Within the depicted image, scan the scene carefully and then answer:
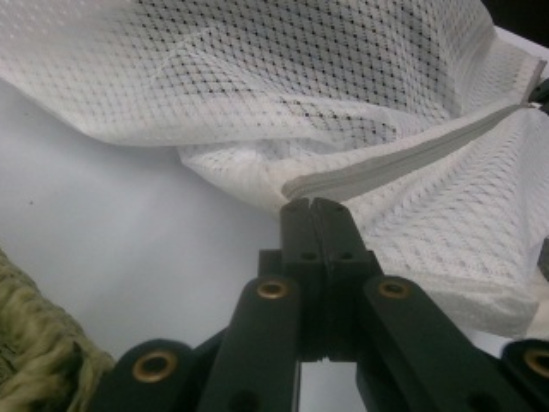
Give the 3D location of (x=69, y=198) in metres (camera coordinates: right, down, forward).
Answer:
(-0.121, -0.005, 0.218)

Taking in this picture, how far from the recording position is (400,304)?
67 millimetres

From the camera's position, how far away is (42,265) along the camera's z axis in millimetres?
192

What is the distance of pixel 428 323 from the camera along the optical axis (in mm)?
62

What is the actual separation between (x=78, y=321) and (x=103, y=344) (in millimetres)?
18

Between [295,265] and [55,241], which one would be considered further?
[55,241]

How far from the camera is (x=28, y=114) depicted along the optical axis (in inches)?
9.91

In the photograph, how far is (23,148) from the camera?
0.234m

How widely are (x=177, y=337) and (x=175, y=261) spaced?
4.2 cm

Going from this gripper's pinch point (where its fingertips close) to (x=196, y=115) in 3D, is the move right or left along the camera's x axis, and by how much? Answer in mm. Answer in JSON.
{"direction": "left", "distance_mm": 51}

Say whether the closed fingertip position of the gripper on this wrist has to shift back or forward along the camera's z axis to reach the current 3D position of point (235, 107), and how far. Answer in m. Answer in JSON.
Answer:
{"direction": "forward", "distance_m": 0.078}

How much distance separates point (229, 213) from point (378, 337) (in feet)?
0.564

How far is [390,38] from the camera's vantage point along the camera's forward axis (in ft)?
0.659

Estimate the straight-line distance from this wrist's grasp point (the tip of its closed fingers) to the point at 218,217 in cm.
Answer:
12.2

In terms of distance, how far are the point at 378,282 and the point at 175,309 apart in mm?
140

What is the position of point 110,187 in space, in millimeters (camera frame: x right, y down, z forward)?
(-100, -11, 227)

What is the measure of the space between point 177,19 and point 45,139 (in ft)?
0.404

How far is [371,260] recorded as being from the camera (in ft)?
0.267

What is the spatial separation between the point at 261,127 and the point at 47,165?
0.467 feet

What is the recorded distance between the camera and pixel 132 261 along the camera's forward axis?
7.91 inches

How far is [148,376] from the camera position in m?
0.053

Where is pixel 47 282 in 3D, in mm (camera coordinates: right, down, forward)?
(-115, 39, 187)

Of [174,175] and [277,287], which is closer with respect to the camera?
[277,287]

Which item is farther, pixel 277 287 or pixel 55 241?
pixel 55 241

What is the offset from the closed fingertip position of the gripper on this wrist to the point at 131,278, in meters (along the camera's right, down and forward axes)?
(-0.086, 0.032, 0.083)
